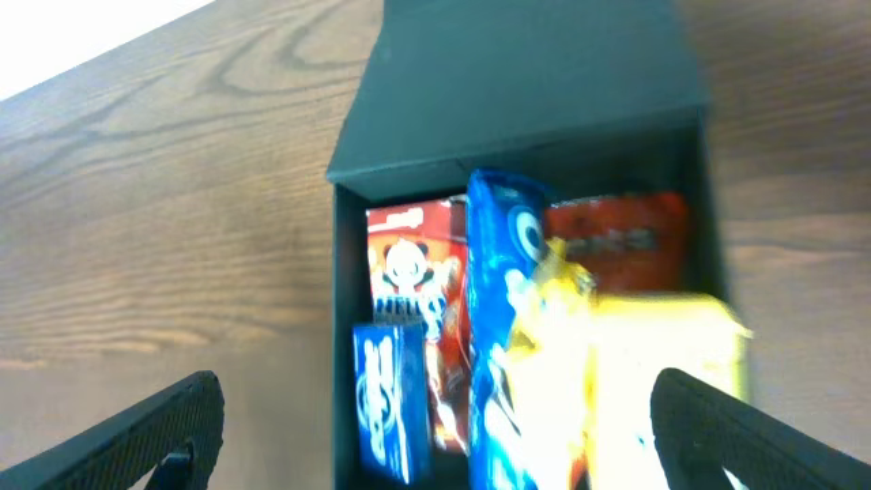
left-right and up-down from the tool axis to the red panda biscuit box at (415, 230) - 1.0 centimetres to the left; 2.9 centimetres down.
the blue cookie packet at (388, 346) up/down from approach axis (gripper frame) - 7.4 centimetres down.
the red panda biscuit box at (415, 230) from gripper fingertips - 16.7 centimetres.
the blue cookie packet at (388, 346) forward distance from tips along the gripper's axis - 11.5 centimetres.
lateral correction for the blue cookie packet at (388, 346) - Left.
